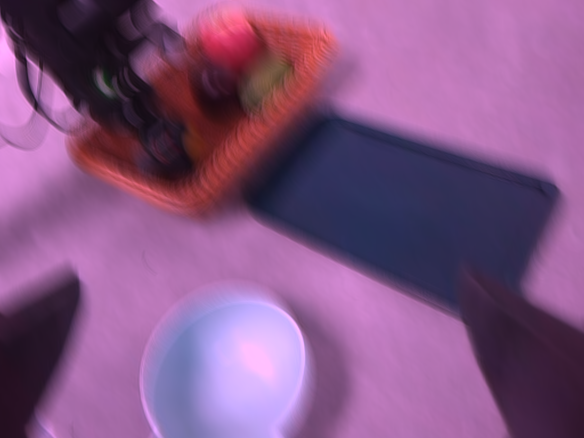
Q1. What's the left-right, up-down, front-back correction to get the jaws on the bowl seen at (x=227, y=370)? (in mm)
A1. left: 35 / down: 236 / forward: 225

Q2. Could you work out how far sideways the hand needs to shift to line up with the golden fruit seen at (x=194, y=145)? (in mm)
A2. left: 81

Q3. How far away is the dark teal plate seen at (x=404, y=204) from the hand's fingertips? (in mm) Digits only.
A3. 390

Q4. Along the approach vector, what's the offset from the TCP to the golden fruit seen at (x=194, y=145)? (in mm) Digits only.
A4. 414

